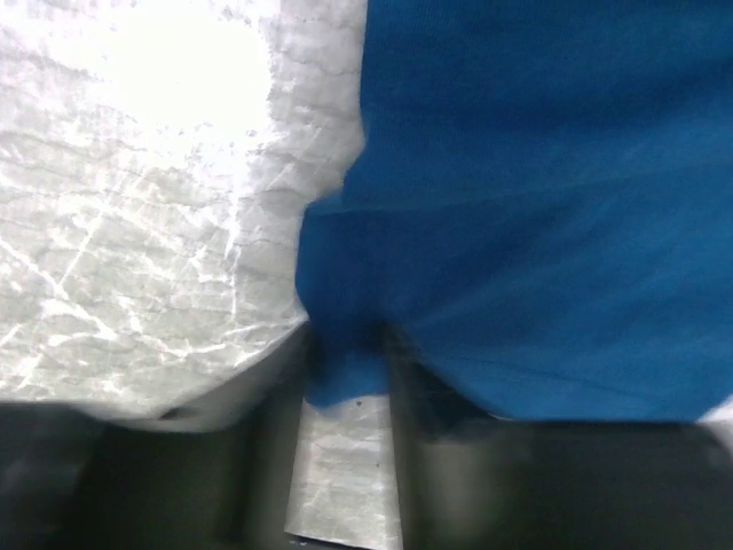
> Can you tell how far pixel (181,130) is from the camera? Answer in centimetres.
11.1 centimetres
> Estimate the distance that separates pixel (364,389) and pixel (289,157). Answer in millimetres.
92 millimetres
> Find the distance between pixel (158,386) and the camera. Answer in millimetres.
169 millimetres
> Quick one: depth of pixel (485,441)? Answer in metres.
0.032 metres
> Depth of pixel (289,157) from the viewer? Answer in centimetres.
11.6 centimetres
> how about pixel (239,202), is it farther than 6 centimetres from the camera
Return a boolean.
true
